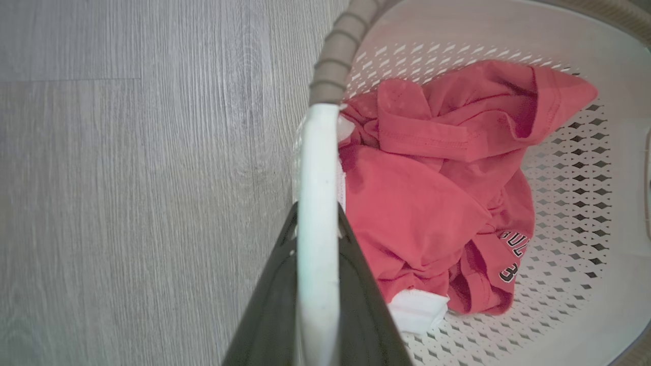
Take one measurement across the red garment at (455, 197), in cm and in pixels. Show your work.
Real size ~ 17.7 cm
Edge pixels: (442, 295), (475, 63)
Apparent size = sqrt((475 - 442)**2 + (295 - 63)**2) = 234 px
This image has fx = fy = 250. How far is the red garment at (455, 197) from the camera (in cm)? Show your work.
Depth = focal length * real size / apparent size = 250 * 17.7 / 234 = 18.9 cm
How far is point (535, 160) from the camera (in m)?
0.239
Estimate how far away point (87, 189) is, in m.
0.218
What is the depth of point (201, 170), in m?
0.246
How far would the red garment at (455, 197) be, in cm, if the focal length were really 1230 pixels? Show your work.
Depth = focal length * real size / apparent size = 1230 * 17.7 / 234 = 93.0 cm
